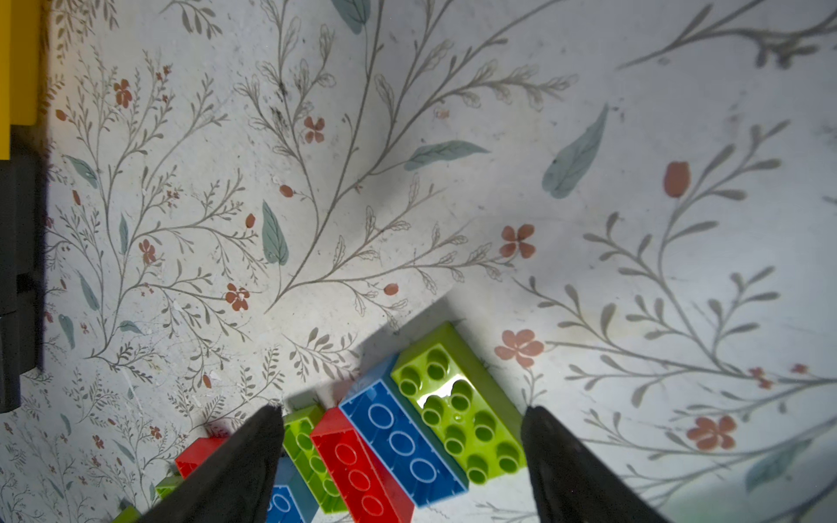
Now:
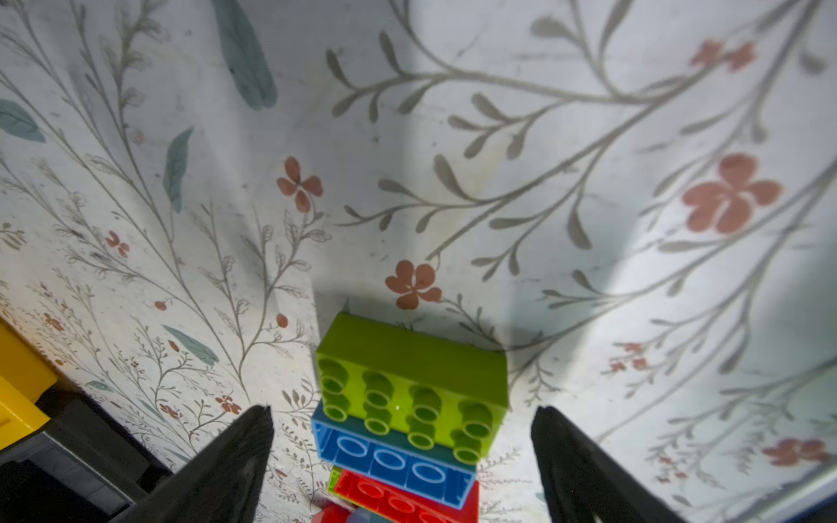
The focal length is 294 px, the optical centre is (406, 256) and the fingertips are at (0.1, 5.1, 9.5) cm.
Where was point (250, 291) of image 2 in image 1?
[391, 253]
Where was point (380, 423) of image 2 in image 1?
[438, 417]
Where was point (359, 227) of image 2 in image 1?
[526, 293]
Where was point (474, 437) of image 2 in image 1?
[496, 468]
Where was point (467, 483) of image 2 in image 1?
[451, 494]
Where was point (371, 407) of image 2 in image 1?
[444, 403]
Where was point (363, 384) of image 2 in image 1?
[450, 385]
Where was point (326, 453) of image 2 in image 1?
[349, 407]
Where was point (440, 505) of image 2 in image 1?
[402, 498]
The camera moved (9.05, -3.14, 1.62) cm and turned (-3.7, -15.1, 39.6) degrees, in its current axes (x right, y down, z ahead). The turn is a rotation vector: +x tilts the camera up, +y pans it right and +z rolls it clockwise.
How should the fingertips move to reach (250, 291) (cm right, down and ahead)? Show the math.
In image 1: (391, 253)
Lens distortion: small
With the camera's turn undone = (391, 253) rotated by (3.7, 15.1, -39.6) degrees = (458, 219)
Parallax in x = 458 − 250 = 208 px
Pixels from centre = 458 − 406 = 52 px
Depth = (focal length × move right − pixels from centre × move ahead) ÷ parallax = (294 × 9.05 − 52 × 1.62) ÷ 208 = (2660.7 − 84.24) ÷ 208 = 2576.46 ÷ 208 = 12.4 cm
Right of the camera = (x − centre x) × depth ÷ focal length = (250 − 406) × 12.4 ÷ 294 = -6.6 cm
Down from the camera = (y − centre y) × depth ÷ focal length = (291 − 256) × 12.4 ÷ 294 = 1.5 cm
Offset = (right, down, depth) − fingertips = (-6.6, 1.5, 12.4) − (0.1, 5.1, 9.5) = (-6.7, -3.6, 2.9) cm
Would the fingertips close on that exact spot? no
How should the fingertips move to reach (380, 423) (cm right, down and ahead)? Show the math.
In image 1: (438, 417)
Lens distortion: small
With the camera's turn undone = (438, 417) rotated by (3.7, 15.1, -39.6) degrees = (613, 322)
Parallax in x = 613 − 380 = 233 px
Pixels from centre = 613 − 406 = 207 px
Depth = (focal length × move right − pixels from centre × move ahead) ÷ parallax = (294 × 9.05 − 207 × 1.62) ÷ 233 = (2660.7 − 335.34) ÷ 233 = 2325.36 ÷ 233 = 10.0 cm
Right of the camera ≈ -0.9 cm
Down from the camera ≈ 5.3 cm
Offset = (right, down, depth) − fingertips = (-0.9, 5.3, 10.0) − (0.1, 5.1, 9.5) = (-1.0, 0.2, 0.5) cm
Would the fingertips close on that exact spot? yes
